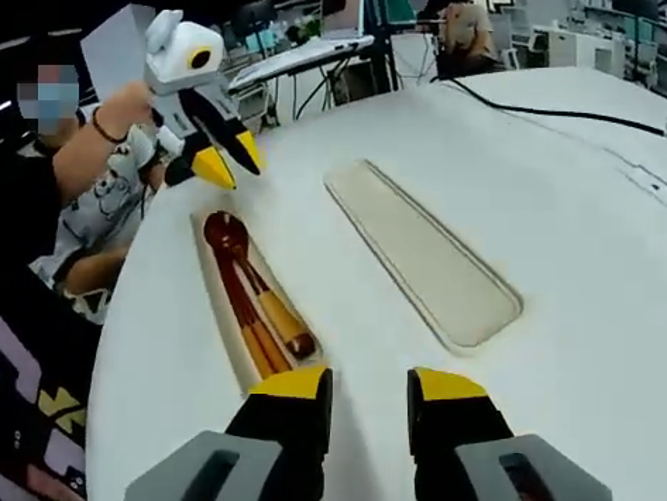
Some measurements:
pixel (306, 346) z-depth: 16.6 cm
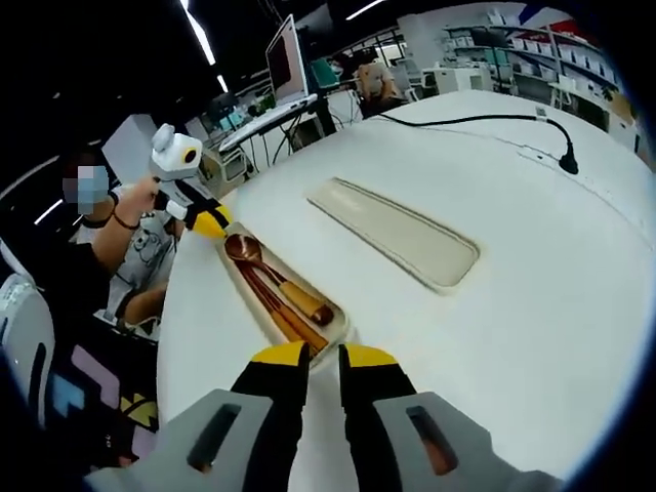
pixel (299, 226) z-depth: 25.9 cm
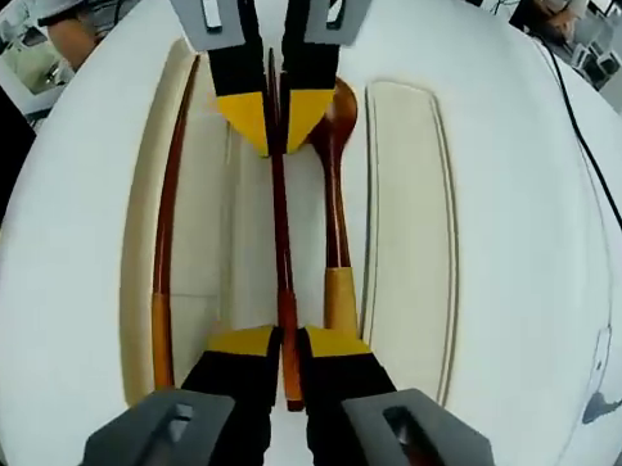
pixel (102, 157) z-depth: 13.9 cm
